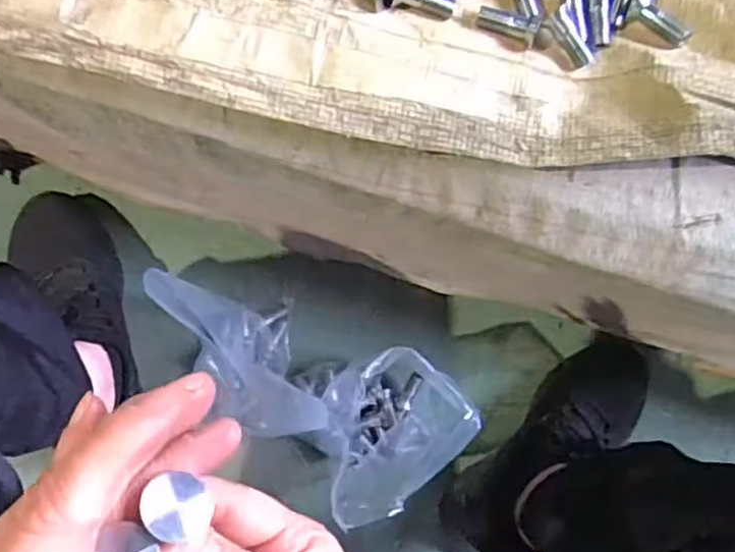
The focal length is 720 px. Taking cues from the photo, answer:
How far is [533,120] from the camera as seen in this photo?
0.397 meters

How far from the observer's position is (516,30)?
0.403m

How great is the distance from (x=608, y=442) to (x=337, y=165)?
0.391 meters

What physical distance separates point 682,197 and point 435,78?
162 millimetres

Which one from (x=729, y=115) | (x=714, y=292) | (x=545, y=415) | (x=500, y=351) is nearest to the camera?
(x=729, y=115)

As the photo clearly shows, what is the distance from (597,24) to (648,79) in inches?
1.89

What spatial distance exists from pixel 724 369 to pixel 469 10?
479 mm

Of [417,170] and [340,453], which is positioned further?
[340,453]

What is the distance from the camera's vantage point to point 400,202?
42.4cm

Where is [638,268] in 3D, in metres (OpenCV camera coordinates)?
(0.164, -0.005, 0.436)

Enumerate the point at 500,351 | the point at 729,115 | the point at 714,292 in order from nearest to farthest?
the point at 729,115 < the point at 714,292 < the point at 500,351

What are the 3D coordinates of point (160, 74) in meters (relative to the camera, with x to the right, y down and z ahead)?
(-0.105, -0.102, 0.367)

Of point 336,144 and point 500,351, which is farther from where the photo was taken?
point 500,351

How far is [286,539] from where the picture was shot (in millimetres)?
252

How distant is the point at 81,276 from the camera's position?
23.33 inches

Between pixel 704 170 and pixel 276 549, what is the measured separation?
1.085 ft

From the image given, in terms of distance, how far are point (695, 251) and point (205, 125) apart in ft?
0.959

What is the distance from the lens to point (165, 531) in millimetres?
199

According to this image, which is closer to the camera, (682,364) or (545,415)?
(545,415)

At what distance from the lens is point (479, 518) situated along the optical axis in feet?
2.016

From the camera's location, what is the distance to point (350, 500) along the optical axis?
642 mm

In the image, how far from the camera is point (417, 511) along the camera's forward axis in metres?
0.678

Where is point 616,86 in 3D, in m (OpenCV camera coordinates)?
(0.138, -0.105, 0.401)
